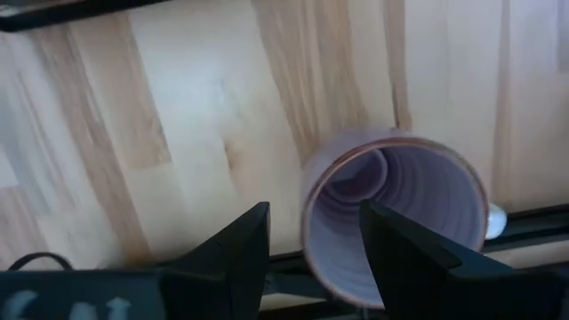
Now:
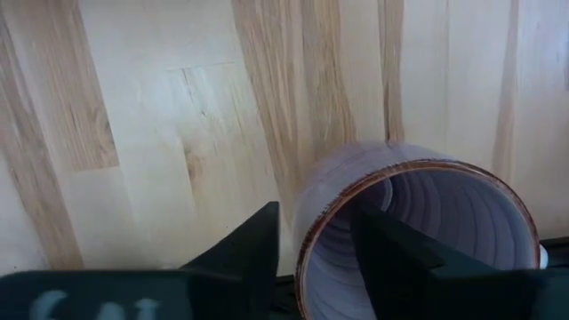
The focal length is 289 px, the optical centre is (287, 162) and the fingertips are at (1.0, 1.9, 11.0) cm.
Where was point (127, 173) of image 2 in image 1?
[178, 168]
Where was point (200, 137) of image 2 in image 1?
[237, 135]
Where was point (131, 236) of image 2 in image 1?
[184, 220]
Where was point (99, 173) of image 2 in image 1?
[156, 169]
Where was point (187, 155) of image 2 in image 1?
[227, 151]
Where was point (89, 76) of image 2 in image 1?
[144, 92]
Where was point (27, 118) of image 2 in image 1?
[98, 128]
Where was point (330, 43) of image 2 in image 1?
[342, 49]
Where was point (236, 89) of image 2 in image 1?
[265, 93]
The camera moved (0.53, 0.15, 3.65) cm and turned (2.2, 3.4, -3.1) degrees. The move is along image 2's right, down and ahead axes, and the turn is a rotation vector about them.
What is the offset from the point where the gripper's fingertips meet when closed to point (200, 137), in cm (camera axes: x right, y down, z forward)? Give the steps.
Match in image 1: (237, 135)
Lens distortion: small
Without the rotation = (237, 135) rotated by (-2.2, -3.4, 3.1) degrees = (221, 143)
Parallax in x = 221 - 200 = 21 px
Pixels from centre = 221 - 287 = -66 px
Depth = (focal length * move right - pixels from centre * move ahead) / parallax = (289 * 0.53 - (-66) * 3.65) / 21 = (153.17 - (-240.9)) / 21 = 394.07 / 21 = 18.8 cm
Right of the camera = (x - centre x) * depth / focal length = (200 - 287) * 18.8 / 289 = -5.7 cm
Down from the camera = (y - centre y) * depth / focal length = (137 - 162) * 18.8 / 289 = -1.6 cm
From the fingertips = (right, down, depth) - fingertips = (-5.7, -1.6, 18.8) - (1.0, 1.9, 11.0) = (-6.7, -3.5, 7.8) cm
Between the fingers? no
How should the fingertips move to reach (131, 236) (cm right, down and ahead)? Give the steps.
Match in image 1: (184, 220)
Lens distortion: small
Without the rotation = (184, 220) rotated by (-2.2, -3.4, 3.1) degrees = (160, 227)
Parallax in x = 160 - 131 = 29 px
Pixels from centre = 160 - 287 = -127 px
Depth = (focal length * move right - pixels from centre * move ahead) / parallax = (289 * 0.53 - (-127) * 3.65) / 29 = (153.17 - (-463.55)) / 29 = 616.72 / 29 = 21.3 cm
Right of the camera = (x - centre x) * depth / focal length = (131 - 287) * 21.3 / 289 = -11.5 cm
Down from the camera = (y - centre y) * depth / focal length = (236 - 162) * 21.3 / 289 = 5.5 cm
From the fingertips = (right, down, depth) - fingertips = (-11.5, 5.5, 21.3) - (1.0, 1.9, 11.0) = (-12.5, 3.6, 10.3) cm
Between the fingers? no
